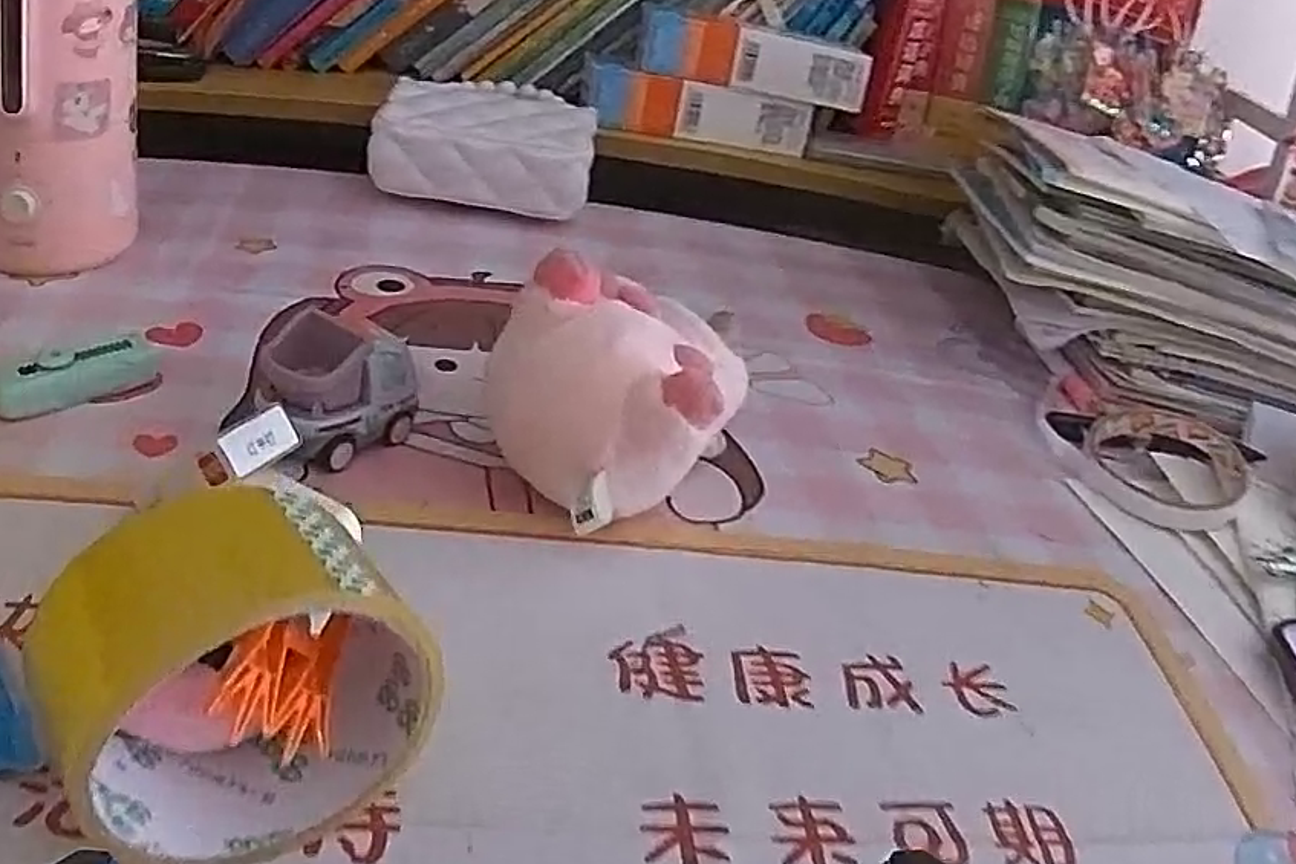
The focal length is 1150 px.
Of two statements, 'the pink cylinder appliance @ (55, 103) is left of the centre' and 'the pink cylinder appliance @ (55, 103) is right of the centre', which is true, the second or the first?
the first

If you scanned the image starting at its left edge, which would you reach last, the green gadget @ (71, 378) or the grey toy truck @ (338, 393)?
the grey toy truck

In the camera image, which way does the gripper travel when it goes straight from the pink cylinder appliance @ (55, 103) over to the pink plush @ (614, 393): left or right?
right

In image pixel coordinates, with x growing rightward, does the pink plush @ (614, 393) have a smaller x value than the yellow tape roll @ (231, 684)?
no

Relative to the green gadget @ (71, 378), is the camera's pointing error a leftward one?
no

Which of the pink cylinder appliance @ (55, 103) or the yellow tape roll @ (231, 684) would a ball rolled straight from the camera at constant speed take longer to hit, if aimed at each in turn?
the pink cylinder appliance

